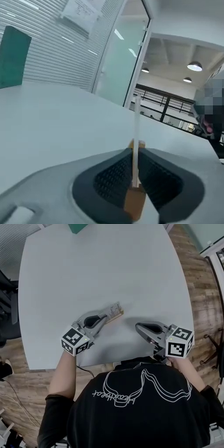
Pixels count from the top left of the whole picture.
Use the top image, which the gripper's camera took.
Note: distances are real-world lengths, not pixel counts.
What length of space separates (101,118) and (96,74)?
33.09 inches

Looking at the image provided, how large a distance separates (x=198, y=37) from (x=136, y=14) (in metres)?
1.256

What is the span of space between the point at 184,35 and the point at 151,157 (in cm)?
234.0

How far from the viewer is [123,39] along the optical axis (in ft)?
4.283

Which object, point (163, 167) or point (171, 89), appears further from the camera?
point (171, 89)

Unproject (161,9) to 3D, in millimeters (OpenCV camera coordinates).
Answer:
(982, -2262, 1486)

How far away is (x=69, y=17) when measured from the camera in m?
0.615

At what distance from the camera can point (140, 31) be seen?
1.527 meters

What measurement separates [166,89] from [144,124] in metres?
4.533

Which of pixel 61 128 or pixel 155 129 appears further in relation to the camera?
pixel 155 129

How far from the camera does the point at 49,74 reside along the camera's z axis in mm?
742

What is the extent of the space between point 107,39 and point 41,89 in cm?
87.4

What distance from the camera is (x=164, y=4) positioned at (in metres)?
1.438

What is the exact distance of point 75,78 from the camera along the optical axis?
0.938 m

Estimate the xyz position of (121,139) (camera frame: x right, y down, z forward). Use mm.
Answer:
(26, 78, 295)

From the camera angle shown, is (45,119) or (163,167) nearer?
(163,167)

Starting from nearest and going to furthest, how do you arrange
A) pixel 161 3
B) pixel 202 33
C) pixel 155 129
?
pixel 155 129, pixel 202 33, pixel 161 3

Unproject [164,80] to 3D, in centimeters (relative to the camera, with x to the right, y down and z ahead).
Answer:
(235.6, -142.2, 424.1)

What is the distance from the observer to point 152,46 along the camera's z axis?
401.0 cm

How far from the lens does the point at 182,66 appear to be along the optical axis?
356.9cm

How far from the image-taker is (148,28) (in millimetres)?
1577

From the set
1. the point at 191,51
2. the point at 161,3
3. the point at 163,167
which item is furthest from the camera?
the point at 191,51

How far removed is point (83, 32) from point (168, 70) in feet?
14.176
